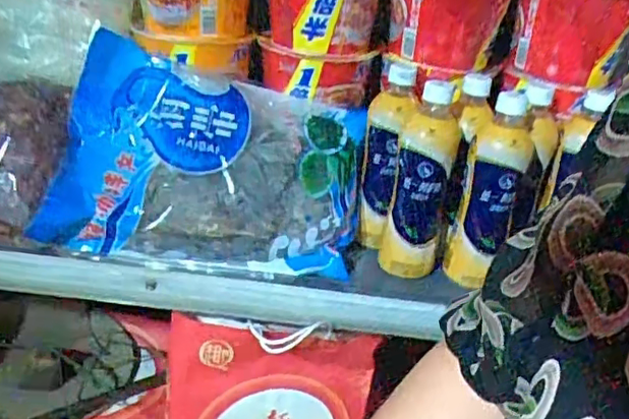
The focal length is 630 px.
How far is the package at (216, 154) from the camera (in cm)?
65.0
